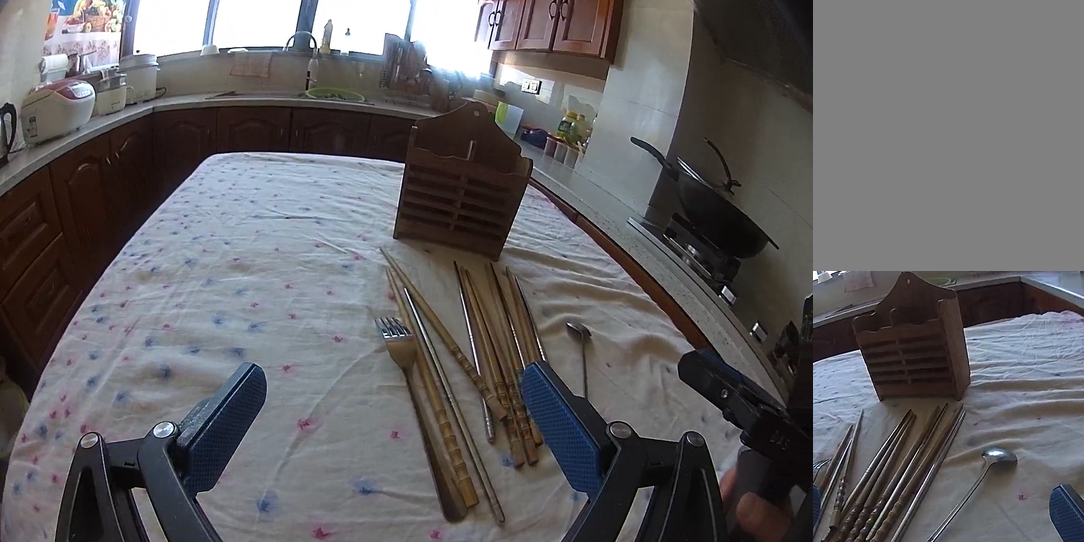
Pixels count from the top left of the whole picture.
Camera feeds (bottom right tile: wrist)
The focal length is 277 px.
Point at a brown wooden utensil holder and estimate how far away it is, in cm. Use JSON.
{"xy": [912, 349], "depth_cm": 37.4}
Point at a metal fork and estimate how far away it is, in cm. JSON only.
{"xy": [814, 472], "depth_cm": 30.5}
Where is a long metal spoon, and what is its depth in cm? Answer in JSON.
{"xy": [954, 510], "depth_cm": 22.0}
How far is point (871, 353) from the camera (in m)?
0.403
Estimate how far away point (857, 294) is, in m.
1.908
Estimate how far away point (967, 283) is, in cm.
134.6
